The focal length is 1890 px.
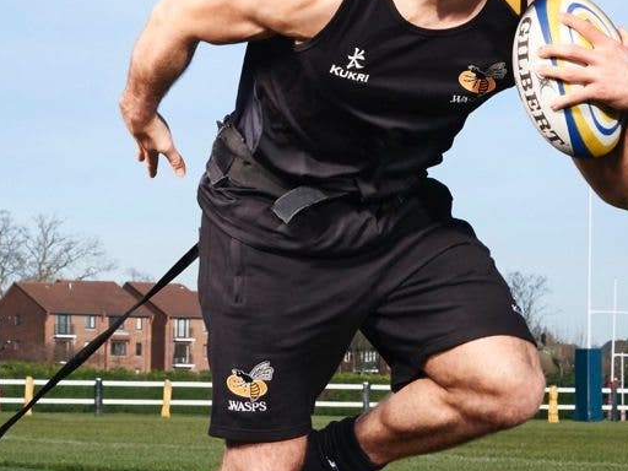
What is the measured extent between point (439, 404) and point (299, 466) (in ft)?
1.28

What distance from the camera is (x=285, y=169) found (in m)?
4.74

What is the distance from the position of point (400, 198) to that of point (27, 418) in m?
28.7

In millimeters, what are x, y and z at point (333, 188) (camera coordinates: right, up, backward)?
(47, 118, -4733)

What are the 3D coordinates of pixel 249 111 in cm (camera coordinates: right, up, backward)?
(-16, 32, -484)

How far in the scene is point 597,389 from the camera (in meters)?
42.1

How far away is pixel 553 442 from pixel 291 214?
21246 mm

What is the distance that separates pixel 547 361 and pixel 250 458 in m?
76.3

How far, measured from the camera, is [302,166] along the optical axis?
4728mm

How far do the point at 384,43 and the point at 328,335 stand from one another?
772 mm

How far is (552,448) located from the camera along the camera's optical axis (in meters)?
23.0

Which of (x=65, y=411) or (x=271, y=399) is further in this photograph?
(x=65, y=411)

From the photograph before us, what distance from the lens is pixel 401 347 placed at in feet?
16.1

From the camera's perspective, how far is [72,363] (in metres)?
5.82

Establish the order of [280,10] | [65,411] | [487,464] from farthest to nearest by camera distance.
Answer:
[65,411]
[487,464]
[280,10]

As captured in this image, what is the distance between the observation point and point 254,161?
481 cm

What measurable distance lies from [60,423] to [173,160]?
26.9 m

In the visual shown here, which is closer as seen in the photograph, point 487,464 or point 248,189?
point 248,189

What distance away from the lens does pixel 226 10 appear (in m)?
4.47

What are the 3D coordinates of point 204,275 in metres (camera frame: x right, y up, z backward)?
(-0.28, -0.10, -4.89)

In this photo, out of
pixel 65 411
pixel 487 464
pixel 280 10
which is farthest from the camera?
pixel 65 411

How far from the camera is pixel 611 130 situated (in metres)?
4.56
